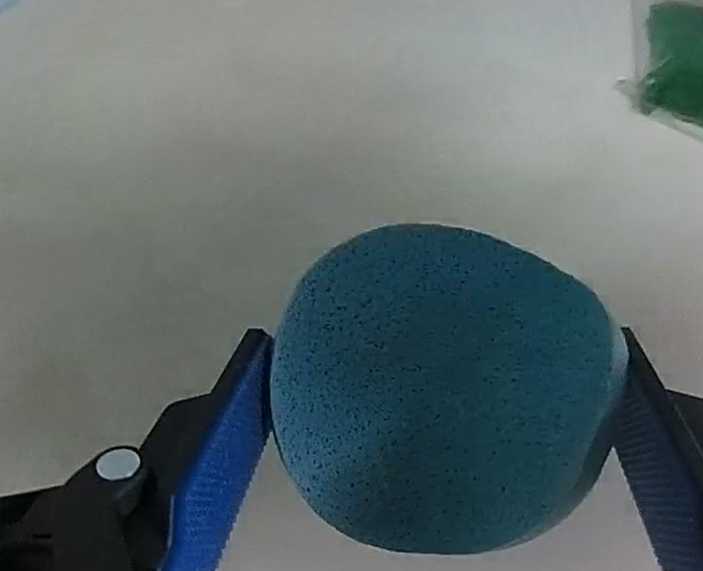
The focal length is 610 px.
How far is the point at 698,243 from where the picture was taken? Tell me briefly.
Looks like 0.189 metres.
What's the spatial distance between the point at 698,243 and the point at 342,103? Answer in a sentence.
It comes to 0.147 metres.
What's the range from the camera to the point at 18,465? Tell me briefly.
Depth: 0.204 metres.
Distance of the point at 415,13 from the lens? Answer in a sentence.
The depth is 0.245 metres.
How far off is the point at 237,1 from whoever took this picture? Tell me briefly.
Somewhere near 0.266 metres.
